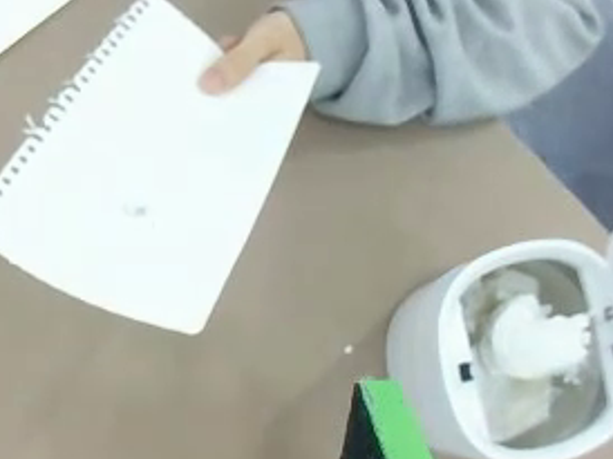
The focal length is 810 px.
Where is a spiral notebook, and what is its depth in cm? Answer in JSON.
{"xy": [130, 193], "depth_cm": 44.2}
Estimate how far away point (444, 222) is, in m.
0.604
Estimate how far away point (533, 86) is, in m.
0.608
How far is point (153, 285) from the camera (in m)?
0.414
